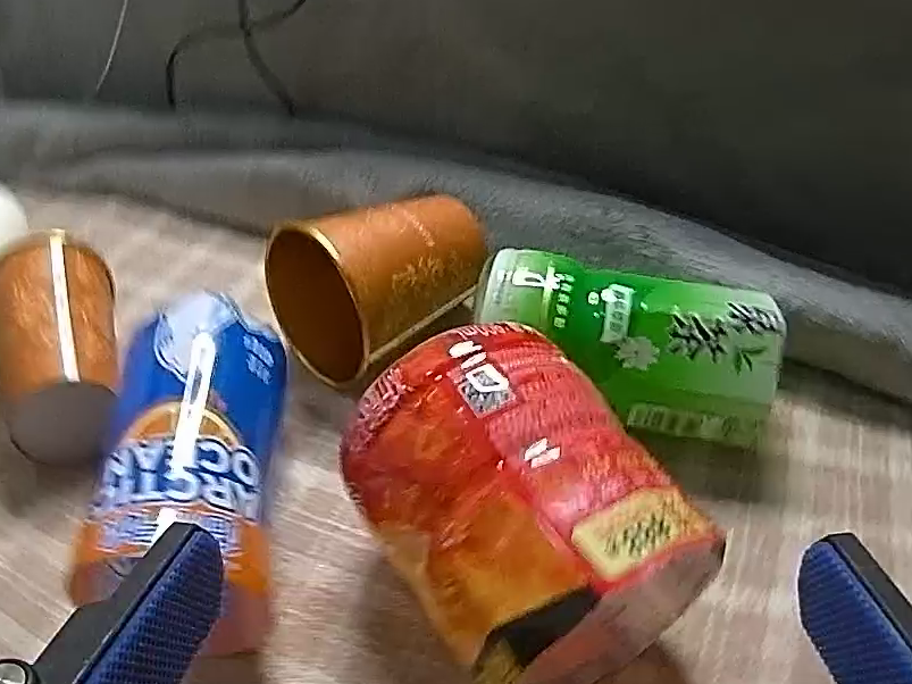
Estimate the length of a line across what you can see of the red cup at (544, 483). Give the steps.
Actual size ≈ 7.4 cm
Opposite edges: (415, 598), (617, 420)
Size in the image = √((617 - 415)² + (598 - 420)²) = 269 px
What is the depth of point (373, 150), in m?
0.375
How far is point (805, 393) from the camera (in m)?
0.305
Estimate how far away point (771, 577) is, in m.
0.233
